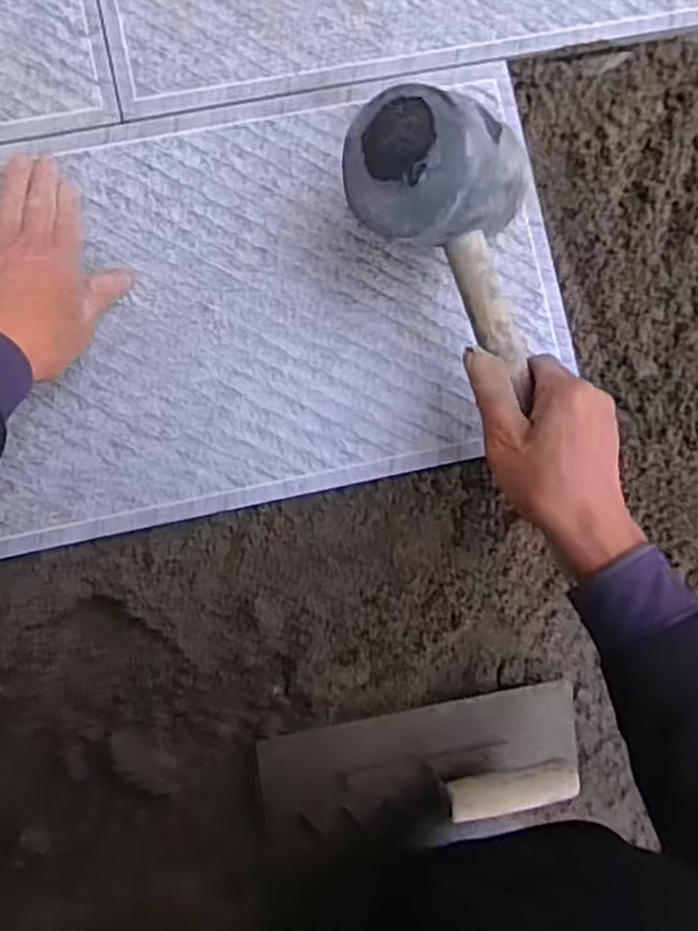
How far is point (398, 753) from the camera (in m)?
0.611
